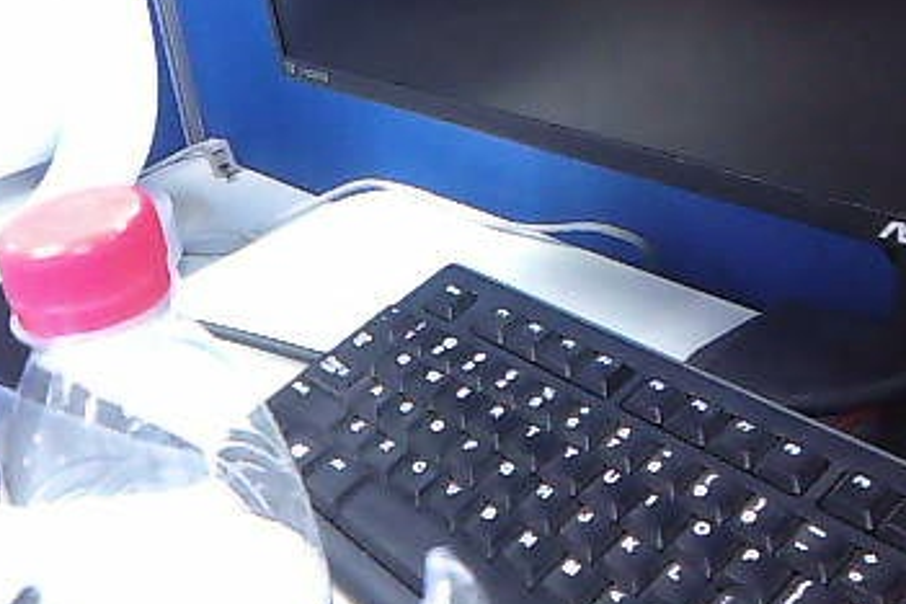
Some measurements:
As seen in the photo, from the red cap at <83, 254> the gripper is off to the right.
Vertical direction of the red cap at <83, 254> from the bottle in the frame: up
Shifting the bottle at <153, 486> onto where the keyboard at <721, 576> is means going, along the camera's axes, 15.6 cm right, 7.2 cm down and 15.0 cm forward.
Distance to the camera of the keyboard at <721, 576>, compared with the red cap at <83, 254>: farther.
